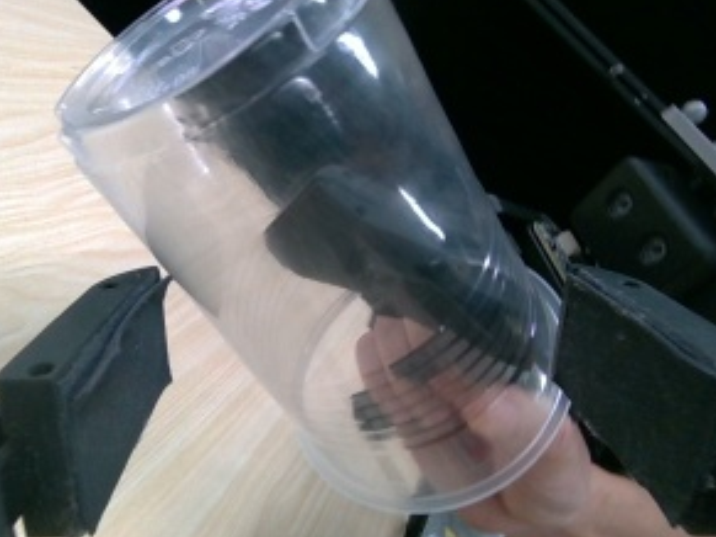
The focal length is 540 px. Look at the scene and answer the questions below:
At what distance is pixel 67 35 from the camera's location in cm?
45.8

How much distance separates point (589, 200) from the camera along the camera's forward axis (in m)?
0.19

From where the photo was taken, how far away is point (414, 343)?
11.1cm

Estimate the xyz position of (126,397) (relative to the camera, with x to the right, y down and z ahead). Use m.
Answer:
(-0.036, 0.020, 0.080)

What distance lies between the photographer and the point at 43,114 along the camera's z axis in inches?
14.04

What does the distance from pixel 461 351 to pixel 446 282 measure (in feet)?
0.06

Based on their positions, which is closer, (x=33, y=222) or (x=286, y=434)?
(x=33, y=222)

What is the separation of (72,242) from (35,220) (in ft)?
0.07

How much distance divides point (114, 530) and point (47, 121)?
0.926 feet

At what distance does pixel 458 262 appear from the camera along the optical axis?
0.11 meters

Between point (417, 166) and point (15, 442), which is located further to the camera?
point (417, 166)

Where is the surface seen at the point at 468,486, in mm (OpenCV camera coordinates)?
(26, 52, 131)

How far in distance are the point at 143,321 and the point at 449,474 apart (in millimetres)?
82

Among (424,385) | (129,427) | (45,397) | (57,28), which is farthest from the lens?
(57,28)

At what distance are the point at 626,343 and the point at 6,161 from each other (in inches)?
13.38

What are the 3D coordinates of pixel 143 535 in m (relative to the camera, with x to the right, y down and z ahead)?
(-0.090, 0.113, 0.218)

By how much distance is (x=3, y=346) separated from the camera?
0.23m

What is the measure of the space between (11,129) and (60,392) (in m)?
0.34

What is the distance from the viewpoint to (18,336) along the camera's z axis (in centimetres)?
23.4

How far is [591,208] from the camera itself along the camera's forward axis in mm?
191

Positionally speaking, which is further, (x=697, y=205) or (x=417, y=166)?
(x=697, y=205)

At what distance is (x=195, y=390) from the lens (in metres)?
0.29

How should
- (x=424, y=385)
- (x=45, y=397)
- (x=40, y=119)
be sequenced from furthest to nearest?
(x=40, y=119) → (x=424, y=385) → (x=45, y=397)
